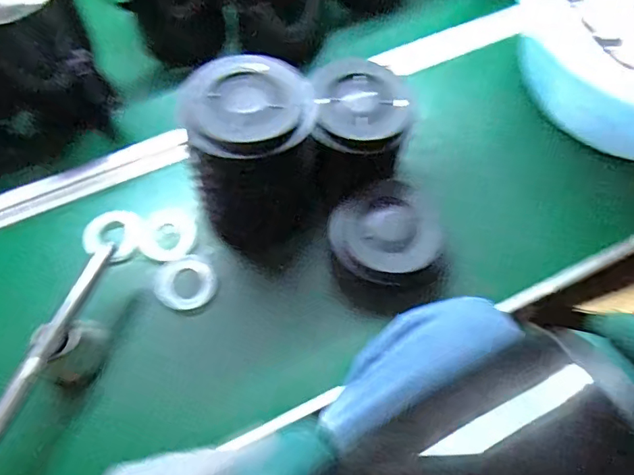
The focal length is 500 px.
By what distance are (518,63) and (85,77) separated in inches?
20.90

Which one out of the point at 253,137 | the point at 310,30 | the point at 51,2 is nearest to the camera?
the point at 253,137

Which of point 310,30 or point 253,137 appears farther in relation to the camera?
point 310,30

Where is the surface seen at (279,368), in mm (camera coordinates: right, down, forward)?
(-40, 137, 528)

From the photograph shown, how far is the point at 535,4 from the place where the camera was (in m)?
0.654

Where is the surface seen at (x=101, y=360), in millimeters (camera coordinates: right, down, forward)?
(-221, 126, 517)

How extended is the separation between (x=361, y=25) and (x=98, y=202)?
1.469ft

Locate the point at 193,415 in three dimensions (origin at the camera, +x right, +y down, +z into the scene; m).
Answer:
(-0.126, 0.181, 0.513)

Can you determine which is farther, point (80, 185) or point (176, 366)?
point (80, 185)

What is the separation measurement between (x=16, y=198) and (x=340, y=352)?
0.417 metres

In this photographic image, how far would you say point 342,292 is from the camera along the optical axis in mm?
544

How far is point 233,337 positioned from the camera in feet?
1.758

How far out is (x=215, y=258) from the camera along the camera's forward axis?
560 mm

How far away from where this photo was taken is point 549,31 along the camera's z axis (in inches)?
24.70

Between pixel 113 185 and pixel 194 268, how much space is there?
163 millimetres

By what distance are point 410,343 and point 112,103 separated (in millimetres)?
469

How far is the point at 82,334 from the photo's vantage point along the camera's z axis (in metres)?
0.476

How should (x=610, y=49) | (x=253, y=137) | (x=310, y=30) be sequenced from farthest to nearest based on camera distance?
(x=310, y=30) > (x=610, y=49) > (x=253, y=137)

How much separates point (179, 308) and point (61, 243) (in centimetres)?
22.1

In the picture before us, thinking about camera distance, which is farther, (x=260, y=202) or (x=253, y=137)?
(x=260, y=202)

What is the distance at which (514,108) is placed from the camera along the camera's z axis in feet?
2.193

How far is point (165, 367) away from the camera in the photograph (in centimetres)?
52.6

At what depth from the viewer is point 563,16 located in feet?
2.090
